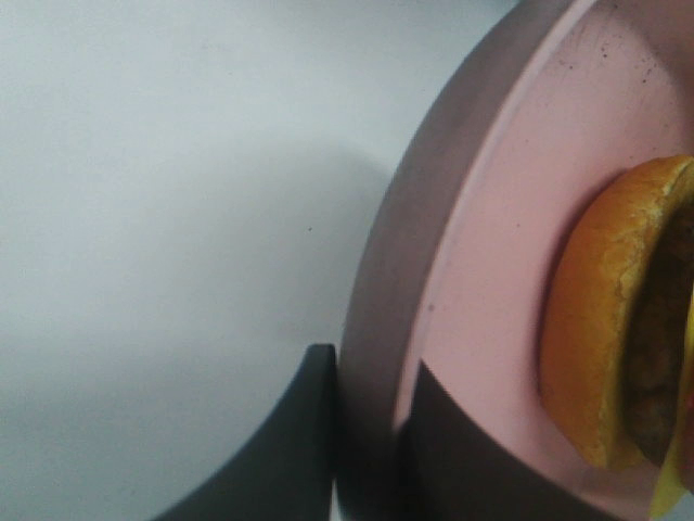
1. Determine the distance from the surface at (154, 321) to the burger seen at (607, 338).
A string stretched from the surface at (154, 321) to the burger seen at (607, 338) would measure 16.5 centimetres.
2. Next, the distance between the plate seen at (488, 250) and the surface at (261, 292).
Straight-line distance, the plate seen at (488, 250) to the surface at (261, 292): 14.1 centimetres.
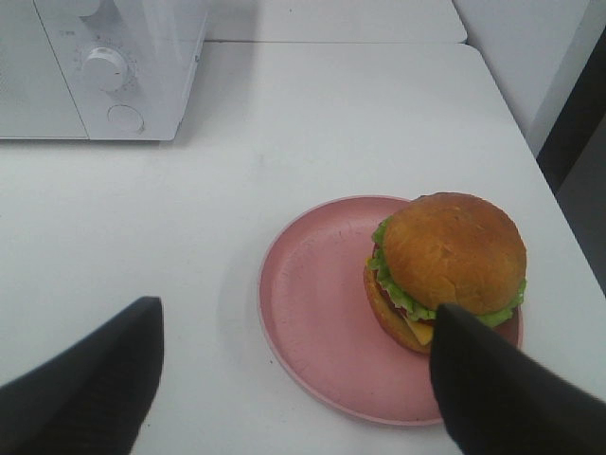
3. Determine the distance from the pink plate seen at (312, 322) to the surface at (323, 213).
A string stretched from the pink plate seen at (312, 322) to the surface at (323, 213) would measure 10.2 centimetres.
4. Next, the distance between the surface at (298, 378) and the surface at (504, 333).
Straight-line distance, the surface at (298, 378) to the surface at (504, 333): 25.4 centimetres.
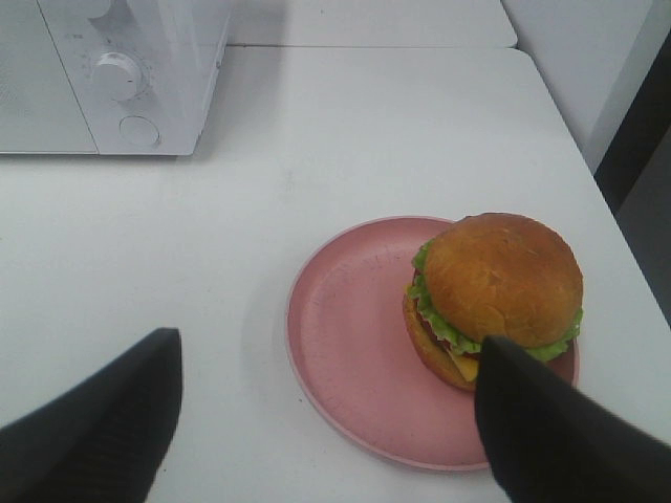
5. Determine the distance from the surface at (142, 88) to the burger seen at (495, 299).
A string stretched from the surface at (142, 88) to the burger seen at (495, 299) would measure 34.5 centimetres.
6. Next, the distance between the surface at (412, 59) and the surface at (298, 445).
Straight-line distance, the surface at (412, 59) to the surface at (298, 445): 50.0 centimetres.
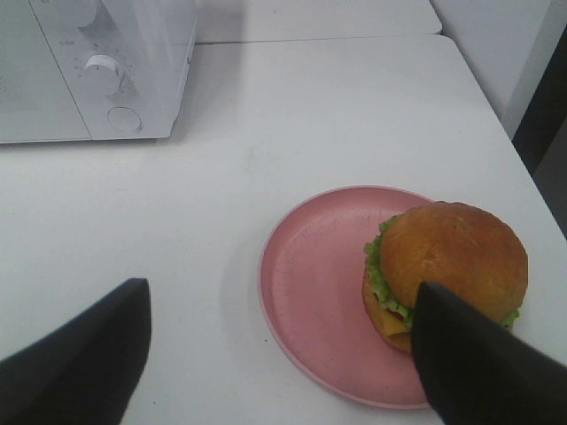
7. Determine the distance from the surface at (205, 129) to the burger seen at (447, 257).
A string stretched from the surface at (205, 129) to the burger seen at (447, 257) would measure 36.5 centimetres.
8. Next, the distance between the pink plate seen at (310, 266) and the surface at (476, 48).
Straight-line distance, the pink plate seen at (310, 266) to the surface at (476, 48): 42.7 centimetres.
